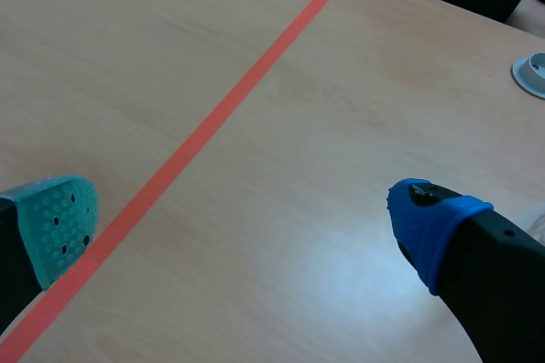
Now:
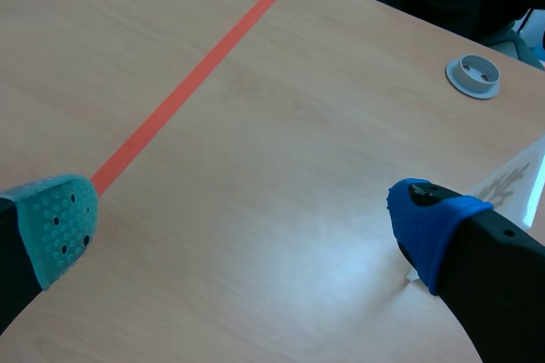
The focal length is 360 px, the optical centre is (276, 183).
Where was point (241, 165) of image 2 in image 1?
[296, 169]
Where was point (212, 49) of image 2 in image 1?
[266, 51]
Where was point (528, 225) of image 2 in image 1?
out of view
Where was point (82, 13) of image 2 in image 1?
[141, 18]
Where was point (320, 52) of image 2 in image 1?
[375, 53]
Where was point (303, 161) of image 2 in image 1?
[360, 165]
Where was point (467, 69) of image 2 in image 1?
[536, 68]
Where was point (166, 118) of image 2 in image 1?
[221, 120]
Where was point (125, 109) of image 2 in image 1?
[182, 111]
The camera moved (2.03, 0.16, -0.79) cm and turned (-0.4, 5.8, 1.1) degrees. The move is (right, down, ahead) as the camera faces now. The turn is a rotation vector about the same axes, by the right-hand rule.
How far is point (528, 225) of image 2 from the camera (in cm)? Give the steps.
In image 1: out of view, so can't triangulate
Depth by eye ≈ 21.1 cm
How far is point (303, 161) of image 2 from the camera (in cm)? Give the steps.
In image 1: (360, 165)
Lens distortion: small
Corrected for the turn = (360, 165) rotated by (0.4, -5.8, -1.1) degrees = (322, 162)
Shift in x = 322 - 303 = 19 px
Pixels from centre = 322 - 276 = 46 px
Depth = (focal length * move right - pixels from centre * move ahead) / shift = (360 * 2.03 - 46 * (-0.79)) / 19 = (730.8 - (-36.34)) / 19 = 767.14 / 19 = 40.4 cm
